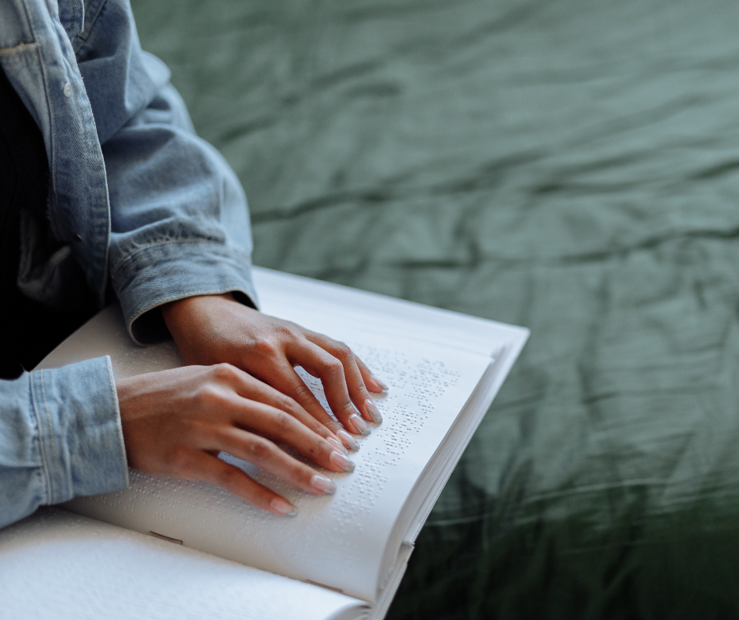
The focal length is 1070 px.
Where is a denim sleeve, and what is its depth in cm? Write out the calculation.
Position in the image: (173, 216)
Endpoints: (161, 89), (166, 334)
Size in the image = √((166 − 161)² + (334 − 89)²) = 245 px
True size ≈ 20.4 cm
Depth = focal length × true size ÷ size in the image = 1070 × 20.4 ÷ 245 = 89.1 cm
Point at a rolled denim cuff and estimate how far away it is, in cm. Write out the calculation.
Position in the image: (79, 429)
Endpoints: (72, 365), (86, 494)
Size in the image = √((86 − 72)² + (494 − 365)²) = 130 px
True size ≈ 8.9 cm
Depth = focal length × true size ÷ size in the image = 1070 × 8.9 ÷ 130 = 73.3 cm
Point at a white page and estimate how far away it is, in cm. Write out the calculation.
Position in the image: (380, 462)
Endpoints: (86, 513), (518, 336)
Size in the image = √((518 − 86)² + (513 − 336)²) = 467 px
True size ≈ 33.0 cm
Depth = focal length × true size ÷ size in the image = 1070 × 33.0 ÷ 467 = 75.6 cm
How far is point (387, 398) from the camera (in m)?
0.81
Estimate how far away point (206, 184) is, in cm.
91.4
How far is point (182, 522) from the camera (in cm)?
73.5
